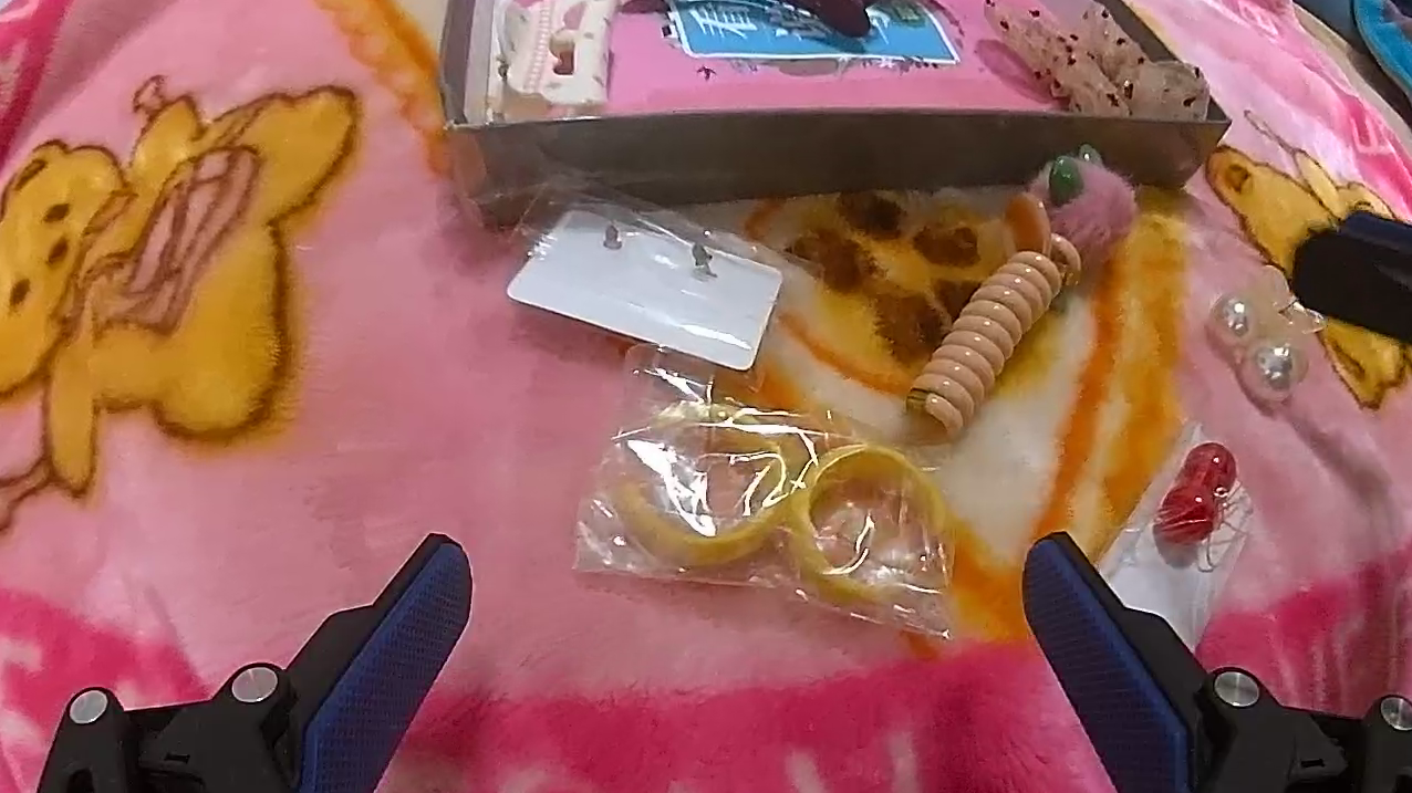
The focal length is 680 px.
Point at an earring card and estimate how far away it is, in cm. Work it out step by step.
Pixel: (645, 295)
Edge pixels: (535, 237), (770, 319)
Span in the image = √((770 − 535)² + (319 − 237)²) = 249 px
Real span ≈ 6.7 cm
Depth = focal length × real span ÷ span in the image = 680 × 6.7 ÷ 249 = 18.3 cm
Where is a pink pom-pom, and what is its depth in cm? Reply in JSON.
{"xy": [1088, 185], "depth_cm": 19.2}
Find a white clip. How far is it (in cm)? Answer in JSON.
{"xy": [557, 41], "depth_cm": 19.8}
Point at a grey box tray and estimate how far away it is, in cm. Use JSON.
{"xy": [822, 141], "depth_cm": 19.3}
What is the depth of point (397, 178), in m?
0.20
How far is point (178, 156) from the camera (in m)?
0.19
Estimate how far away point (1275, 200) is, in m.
0.26
